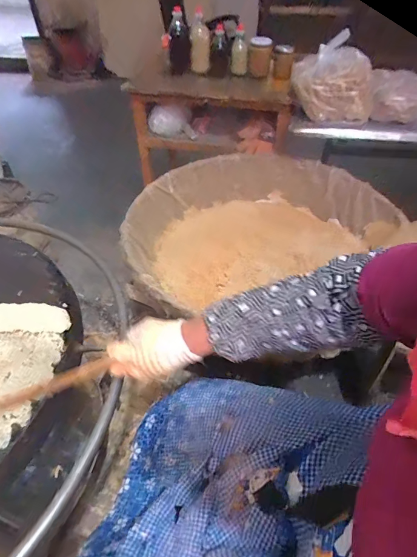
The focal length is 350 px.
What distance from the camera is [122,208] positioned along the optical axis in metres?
2.022

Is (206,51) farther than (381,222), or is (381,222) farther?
(206,51)

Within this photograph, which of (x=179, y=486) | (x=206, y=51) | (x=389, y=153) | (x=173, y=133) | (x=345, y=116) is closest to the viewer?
(x=179, y=486)

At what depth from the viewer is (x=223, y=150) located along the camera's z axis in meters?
1.320

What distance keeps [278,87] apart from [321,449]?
90.5cm

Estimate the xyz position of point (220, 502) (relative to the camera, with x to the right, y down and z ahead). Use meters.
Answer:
(0.017, 0.313, 0.490)

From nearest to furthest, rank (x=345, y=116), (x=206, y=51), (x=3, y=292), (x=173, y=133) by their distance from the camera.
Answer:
(x=3, y=292), (x=345, y=116), (x=173, y=133), (x=206, y=51)

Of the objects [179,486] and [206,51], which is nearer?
[179,486]

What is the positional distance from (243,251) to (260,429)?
0.654m

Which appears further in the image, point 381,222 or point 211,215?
point 211,215

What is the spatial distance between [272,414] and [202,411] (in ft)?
0.407

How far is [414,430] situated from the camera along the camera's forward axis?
0.239 metres

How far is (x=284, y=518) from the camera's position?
0.440 m

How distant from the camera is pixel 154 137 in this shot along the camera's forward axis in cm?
135.5

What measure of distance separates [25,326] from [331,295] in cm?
48.4

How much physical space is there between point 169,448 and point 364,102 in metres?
0.906

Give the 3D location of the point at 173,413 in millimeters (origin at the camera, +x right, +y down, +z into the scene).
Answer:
(-67, 253, 658)

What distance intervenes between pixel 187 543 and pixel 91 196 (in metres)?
1.887

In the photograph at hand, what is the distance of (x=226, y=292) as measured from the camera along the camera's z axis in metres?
0.966

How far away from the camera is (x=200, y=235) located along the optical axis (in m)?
1.120

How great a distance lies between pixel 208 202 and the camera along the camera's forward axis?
131.0 cm

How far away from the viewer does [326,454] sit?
45.4 centimetres

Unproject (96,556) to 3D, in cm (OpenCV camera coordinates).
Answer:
(-16.8, 41.6, 52.5)
